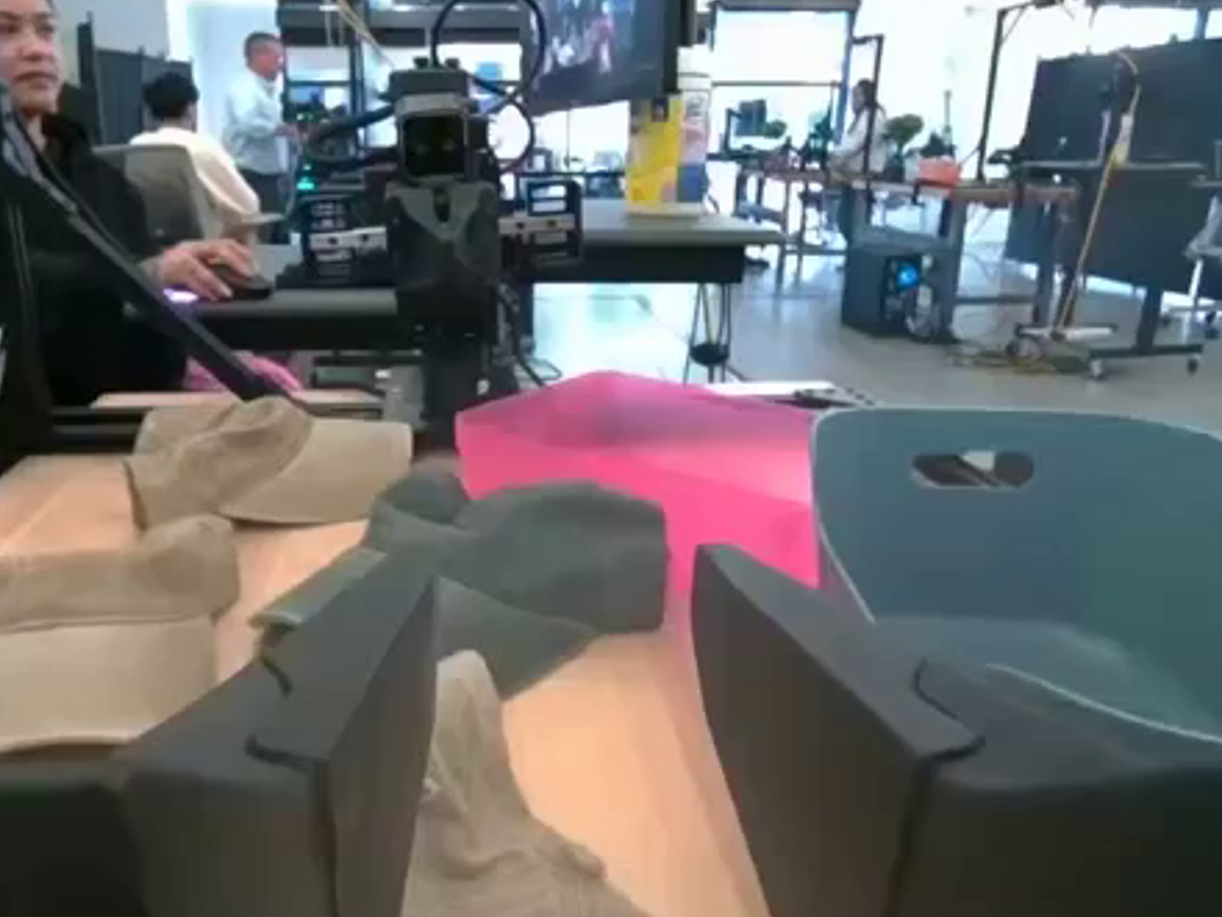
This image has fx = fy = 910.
If I'm looking through this camera, how far away is the brim located at <81, 684>? Round it.
36 centimeters
Which is closest to the camera between the tan hat located at <254, 462> and the tan corduroy cap located at <31, 654>?
the tan corduroy cap
how long is the tan hat located at <254, 462> actually, not in the image
Round it.
19 centimeters
